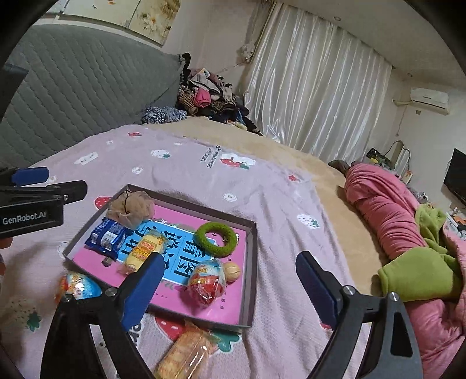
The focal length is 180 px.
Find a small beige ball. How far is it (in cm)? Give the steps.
Position in the image: (232, 271)
Endpoints: (229, 260), (235, 281)
Apparent size = sqrt((235 - 229)^2 + (281 - 260)^2) = 22 px
Real size: about 3.4 cm
Distance from the camera = focal length * real size / apparent size = 180 * 3.4 / 22 = 27.8 cm
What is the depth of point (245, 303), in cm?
24.4
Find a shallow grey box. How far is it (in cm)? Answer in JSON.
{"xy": [251, 262], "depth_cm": 31.0}
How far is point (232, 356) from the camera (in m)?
0.174
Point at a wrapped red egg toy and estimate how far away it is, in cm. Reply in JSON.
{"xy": [207, 281], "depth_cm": 21.5}
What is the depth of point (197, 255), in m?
0.306
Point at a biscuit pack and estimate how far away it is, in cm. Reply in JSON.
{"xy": [186, 353], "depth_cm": 14.6}
